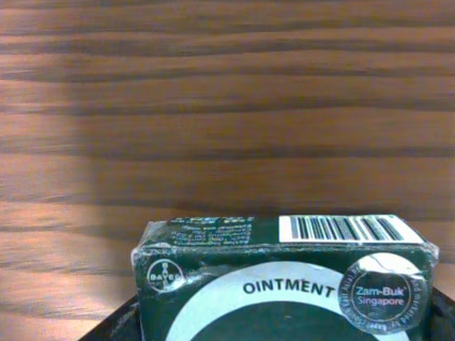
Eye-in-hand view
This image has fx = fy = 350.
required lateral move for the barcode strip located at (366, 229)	right
